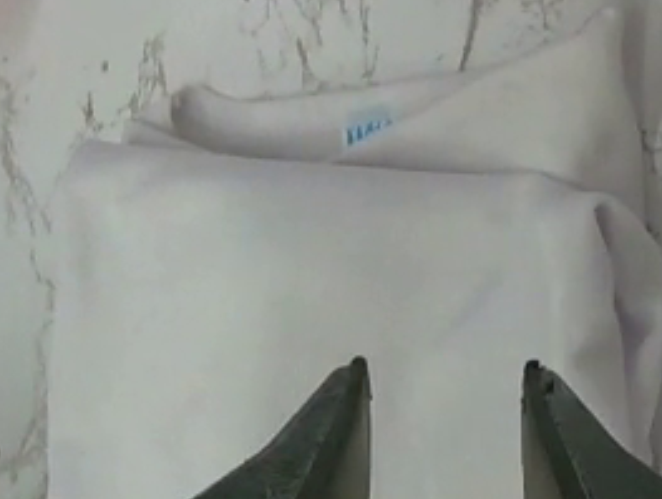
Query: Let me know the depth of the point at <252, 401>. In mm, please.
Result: 298 mm.
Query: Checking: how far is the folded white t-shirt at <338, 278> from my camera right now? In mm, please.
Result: 283 mm.
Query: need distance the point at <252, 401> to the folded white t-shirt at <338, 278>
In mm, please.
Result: 47 mm.
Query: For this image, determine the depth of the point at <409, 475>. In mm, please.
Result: 271 mm.
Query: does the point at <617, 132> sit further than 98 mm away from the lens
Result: Yes.
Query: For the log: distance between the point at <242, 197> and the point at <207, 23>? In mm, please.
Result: 107 mm.
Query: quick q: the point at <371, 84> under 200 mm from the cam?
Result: No.
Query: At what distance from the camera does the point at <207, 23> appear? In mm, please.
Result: 379 mm.
